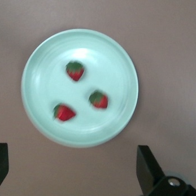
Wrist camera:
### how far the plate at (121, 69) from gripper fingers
The separation between the fingertips and the plate at (121, 69) measures 9 inches.

